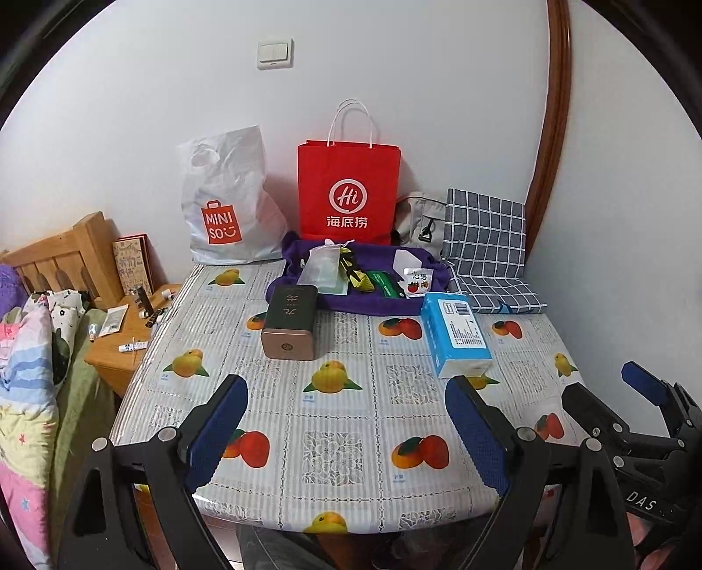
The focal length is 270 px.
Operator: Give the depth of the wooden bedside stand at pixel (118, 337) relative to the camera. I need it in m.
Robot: Approx. 0.611 m
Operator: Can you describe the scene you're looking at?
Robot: I'm looking at a table with a fruit-patterned cover, set against a white wall. Towards the back are shopping bags, a purple container full of small packets, a checked cloth and a couple of boxes. A bed with colourful bedding and a small wooden bedside table are on the left.
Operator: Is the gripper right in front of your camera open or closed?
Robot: It is open, with its two padded fingers spread wide apart.
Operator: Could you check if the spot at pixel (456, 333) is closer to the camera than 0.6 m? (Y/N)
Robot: Y
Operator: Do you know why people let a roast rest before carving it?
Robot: Resting helps the meat hold on to its juices, so less runs out when it is cut.
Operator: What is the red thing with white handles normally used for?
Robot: Carrying purchases or other items
